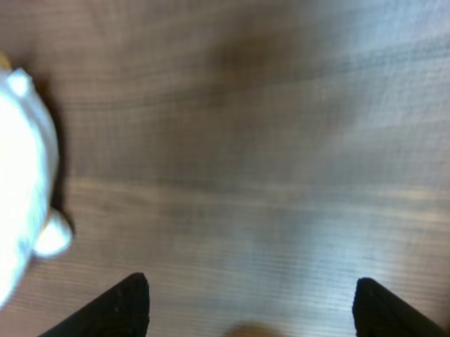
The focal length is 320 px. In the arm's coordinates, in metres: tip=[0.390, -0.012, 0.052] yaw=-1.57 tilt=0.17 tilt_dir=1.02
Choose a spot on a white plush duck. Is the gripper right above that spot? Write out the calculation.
White plush duck: pixel (2, 224)
Spot straight below the gripper: (270, 202)
Offset right in the picture ~ -0.109 m
Offset up in the picture ~ -0.002 m
Picture right, in the arm's axes = (cos(yaw), sin(yaw)) = (cos(-1.57), sin(-1.57)) = (0.001, -1.000)
Picture up, in the arm's axes = (-sin(yaw), cos(yaw)) = (1.000, 0.001)
Move = offset right * picture right + offset up * picture up = -0.109 * (0.001, -1.000) + (-0.002) * (1.000, 0.001) = (-0.002, 0.109) m
New position = tip + move = (0.390, -0.012) + (-0.002, 0.109) = (0.388, 0.097) m
Length of the move = sqrt((-0.002)**2 + 0.109**2) = 0.109 m
Lined up (within 0.02 m)? 0.109 >= 0.02, so no
